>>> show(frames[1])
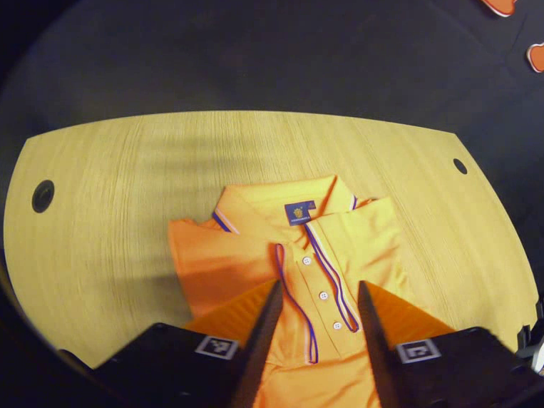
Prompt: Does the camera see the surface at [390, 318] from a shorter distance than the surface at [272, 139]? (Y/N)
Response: Y

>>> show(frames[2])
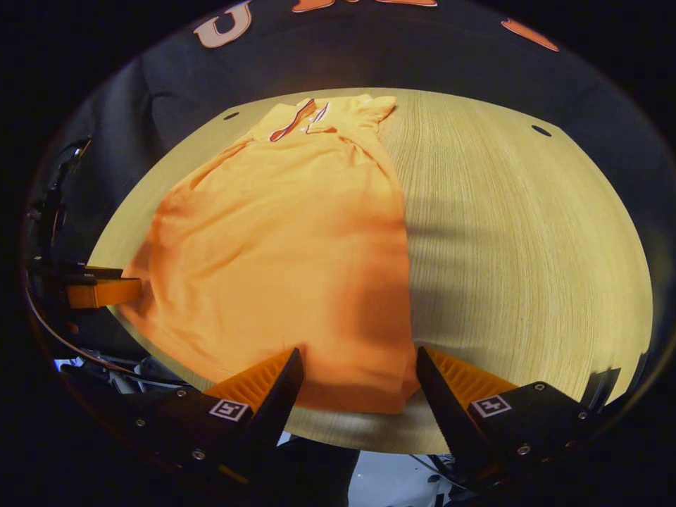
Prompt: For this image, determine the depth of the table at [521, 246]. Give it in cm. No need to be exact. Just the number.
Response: 15

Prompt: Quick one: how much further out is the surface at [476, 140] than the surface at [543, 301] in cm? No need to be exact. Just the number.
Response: 13

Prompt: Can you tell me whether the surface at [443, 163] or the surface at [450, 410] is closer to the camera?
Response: surface at [450, 410]

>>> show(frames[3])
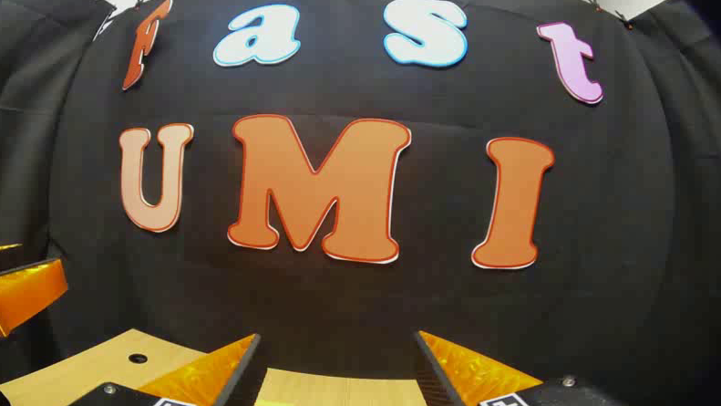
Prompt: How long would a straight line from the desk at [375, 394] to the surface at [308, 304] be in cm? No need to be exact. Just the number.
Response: 29

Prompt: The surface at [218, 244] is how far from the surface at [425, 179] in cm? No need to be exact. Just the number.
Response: 45

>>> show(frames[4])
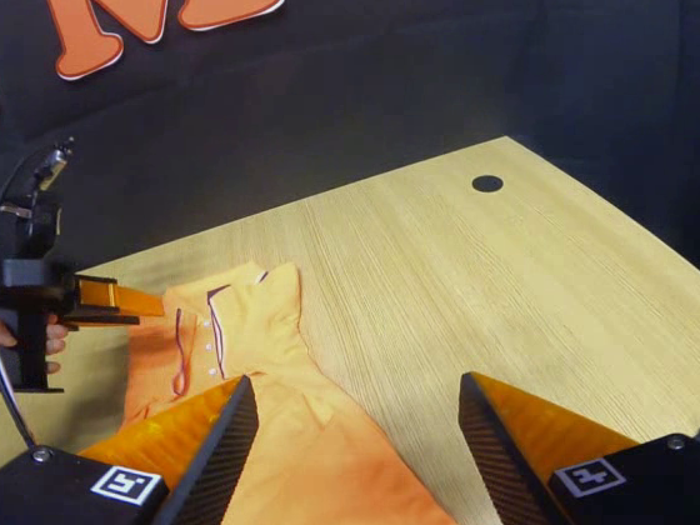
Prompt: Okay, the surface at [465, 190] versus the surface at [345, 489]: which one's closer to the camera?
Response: surface at [345, 489]

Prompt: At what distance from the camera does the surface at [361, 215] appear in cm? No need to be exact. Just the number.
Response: 64

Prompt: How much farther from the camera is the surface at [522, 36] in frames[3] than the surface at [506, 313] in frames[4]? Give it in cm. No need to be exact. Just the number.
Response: 9

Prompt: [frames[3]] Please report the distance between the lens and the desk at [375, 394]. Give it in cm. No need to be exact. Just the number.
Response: 53

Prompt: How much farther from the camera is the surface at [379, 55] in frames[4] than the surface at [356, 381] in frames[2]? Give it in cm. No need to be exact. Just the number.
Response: 42

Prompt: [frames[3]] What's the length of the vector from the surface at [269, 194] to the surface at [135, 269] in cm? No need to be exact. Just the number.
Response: 46

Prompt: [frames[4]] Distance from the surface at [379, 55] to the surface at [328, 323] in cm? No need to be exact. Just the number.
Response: 45

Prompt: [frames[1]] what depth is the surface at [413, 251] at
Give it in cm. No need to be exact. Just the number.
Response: 27

